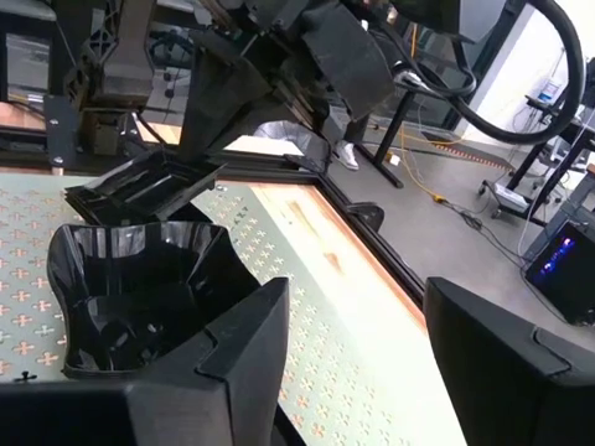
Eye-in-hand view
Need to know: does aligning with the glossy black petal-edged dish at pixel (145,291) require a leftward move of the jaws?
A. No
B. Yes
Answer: B. Yes
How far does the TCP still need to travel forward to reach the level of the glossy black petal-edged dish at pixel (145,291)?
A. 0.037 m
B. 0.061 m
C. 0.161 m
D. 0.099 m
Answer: D. 0.099 m
